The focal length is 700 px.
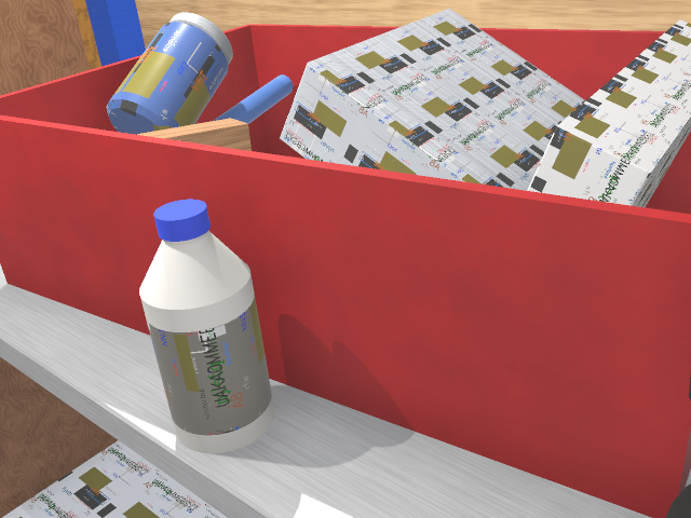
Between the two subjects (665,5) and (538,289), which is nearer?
(538,289)

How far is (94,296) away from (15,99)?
20.4cm

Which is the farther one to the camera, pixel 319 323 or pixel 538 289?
pixel 319 323

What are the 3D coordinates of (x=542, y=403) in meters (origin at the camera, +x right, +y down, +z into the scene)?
(0.106, 0.077, 0.375)

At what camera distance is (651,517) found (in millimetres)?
368

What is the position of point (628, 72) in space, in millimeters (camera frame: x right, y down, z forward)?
(184, -121, 454)

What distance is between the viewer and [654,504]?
36.3 centimetres

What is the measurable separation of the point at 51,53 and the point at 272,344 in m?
1.087

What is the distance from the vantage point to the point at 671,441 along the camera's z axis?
341 millimetres

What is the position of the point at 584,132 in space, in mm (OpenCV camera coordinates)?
(126, -67, 368)

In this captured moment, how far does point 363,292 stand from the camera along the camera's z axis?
0.414 meters

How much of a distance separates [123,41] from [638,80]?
7.155 feet

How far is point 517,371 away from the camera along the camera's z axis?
375 mm

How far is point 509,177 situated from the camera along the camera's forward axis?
435 mm

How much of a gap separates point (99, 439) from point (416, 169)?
4.712ft

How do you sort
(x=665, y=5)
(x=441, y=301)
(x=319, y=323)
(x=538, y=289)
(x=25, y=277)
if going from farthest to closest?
(x=665, y=5)
(x=25, y=277)
(x=319, y=323)
(x=441, y=301)
(x=538, y=289)

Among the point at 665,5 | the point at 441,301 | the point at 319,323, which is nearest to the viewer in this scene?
the point at 441,301

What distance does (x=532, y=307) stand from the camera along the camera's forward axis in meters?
0.352

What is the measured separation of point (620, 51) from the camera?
2.120 ft

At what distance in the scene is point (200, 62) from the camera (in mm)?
704

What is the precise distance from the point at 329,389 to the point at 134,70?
1.323 feet

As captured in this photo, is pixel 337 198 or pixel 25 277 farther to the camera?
pixel 25 277

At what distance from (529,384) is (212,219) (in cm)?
22.7
